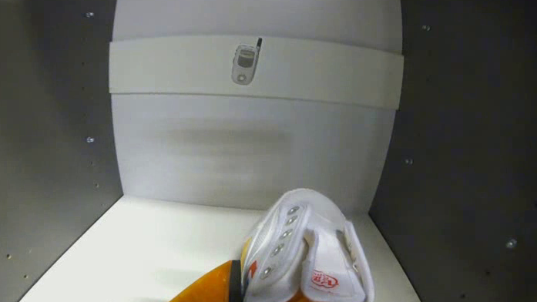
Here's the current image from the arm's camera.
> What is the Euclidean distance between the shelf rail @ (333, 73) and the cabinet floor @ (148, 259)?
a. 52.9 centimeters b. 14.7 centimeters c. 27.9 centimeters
c. 27.9 centimeters
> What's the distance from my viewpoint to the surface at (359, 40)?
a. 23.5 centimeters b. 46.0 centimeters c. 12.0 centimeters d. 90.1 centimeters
a. 23.5 centimeters
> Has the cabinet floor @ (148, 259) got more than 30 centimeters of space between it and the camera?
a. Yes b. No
b. No
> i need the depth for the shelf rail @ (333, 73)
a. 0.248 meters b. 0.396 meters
a. 0.248 meters
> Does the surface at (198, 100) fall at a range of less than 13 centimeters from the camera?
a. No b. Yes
a. No
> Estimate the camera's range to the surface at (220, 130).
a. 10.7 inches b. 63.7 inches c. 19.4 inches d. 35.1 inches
a. 10.7 inches
